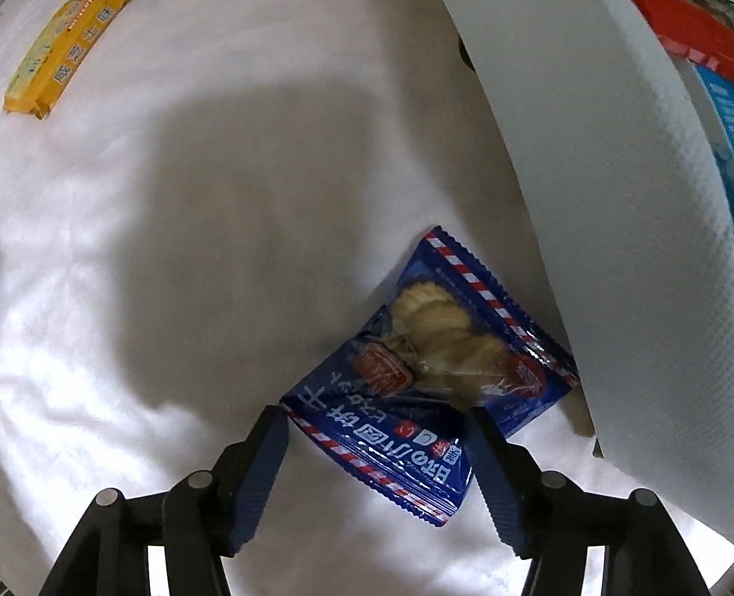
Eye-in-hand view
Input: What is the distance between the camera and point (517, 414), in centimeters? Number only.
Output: 11.4
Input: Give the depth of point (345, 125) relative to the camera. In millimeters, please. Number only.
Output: 137
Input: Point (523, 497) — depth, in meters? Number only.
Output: 0.064
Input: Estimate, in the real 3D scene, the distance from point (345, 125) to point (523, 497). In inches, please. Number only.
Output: 5.9
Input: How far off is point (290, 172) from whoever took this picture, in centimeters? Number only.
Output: 13.7
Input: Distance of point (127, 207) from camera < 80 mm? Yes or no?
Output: No
